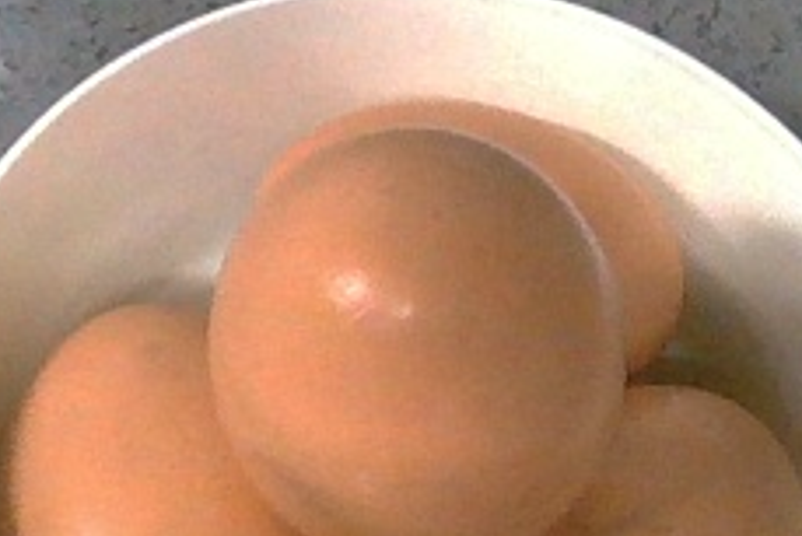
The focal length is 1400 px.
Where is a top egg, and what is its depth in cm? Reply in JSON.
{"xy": [418, 345], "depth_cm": 12.3}
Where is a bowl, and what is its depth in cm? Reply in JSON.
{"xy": [82, 166], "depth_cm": 17.4}
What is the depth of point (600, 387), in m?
0.132
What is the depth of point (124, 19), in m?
0.237
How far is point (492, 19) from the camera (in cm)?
18.2
